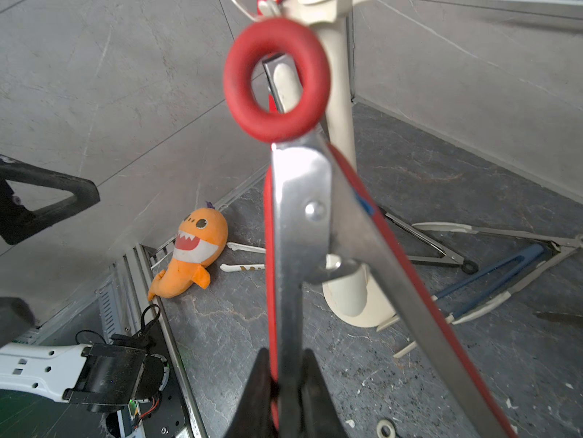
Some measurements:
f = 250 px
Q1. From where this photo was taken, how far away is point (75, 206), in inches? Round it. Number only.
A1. 7

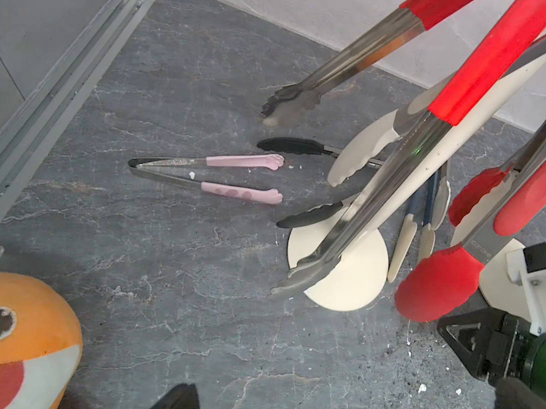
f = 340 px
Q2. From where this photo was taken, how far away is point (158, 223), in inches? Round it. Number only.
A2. 17

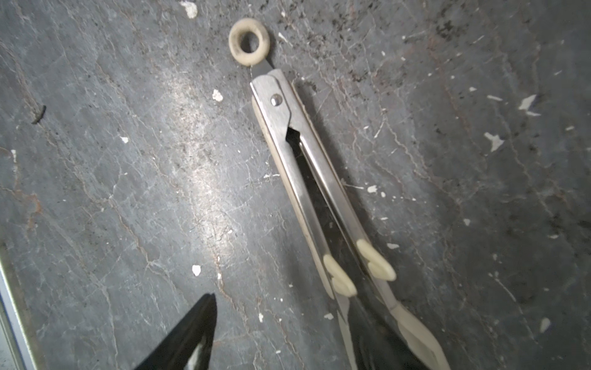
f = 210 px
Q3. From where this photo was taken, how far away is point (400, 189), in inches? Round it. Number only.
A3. 5

